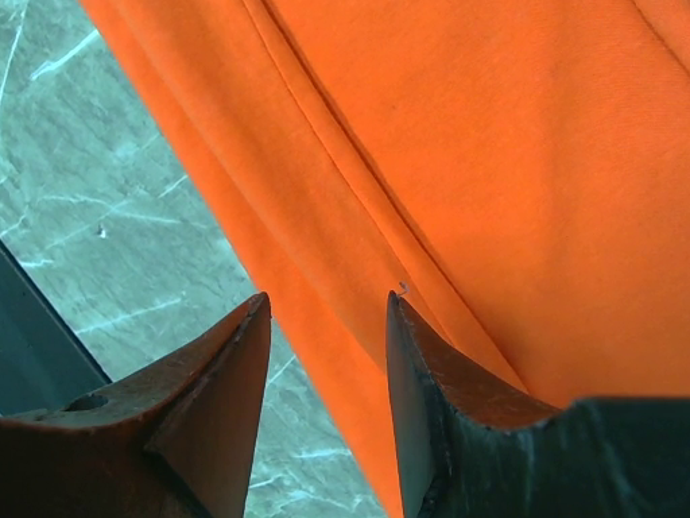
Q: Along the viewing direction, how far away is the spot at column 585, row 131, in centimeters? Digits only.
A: 15.8
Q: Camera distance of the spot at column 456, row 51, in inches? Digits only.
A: 6.5
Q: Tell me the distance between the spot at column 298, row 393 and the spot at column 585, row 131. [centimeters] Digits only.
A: 16.1
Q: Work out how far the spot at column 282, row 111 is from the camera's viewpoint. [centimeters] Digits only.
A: 19.4
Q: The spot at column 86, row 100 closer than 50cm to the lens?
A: yes
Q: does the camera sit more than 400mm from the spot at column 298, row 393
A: no
